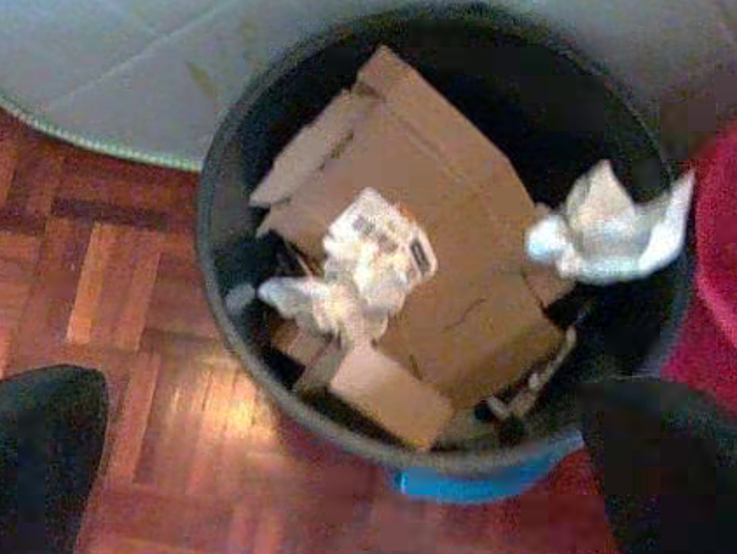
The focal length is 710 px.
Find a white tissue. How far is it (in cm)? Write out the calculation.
Pixel: (601, 240)
Edges: (540, 213), (683, 234)
Apparent size = √((683 - 540)² + (234 - 213)²) = 145 px
Actual size ≈ 9.4 cm
Distance from the camera = focal length · actual size / apparent size = 710 · 9.4 / 145 = 46.0 cm
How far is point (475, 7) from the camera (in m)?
0.464
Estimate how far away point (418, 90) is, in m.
0.489
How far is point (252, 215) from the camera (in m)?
0.517
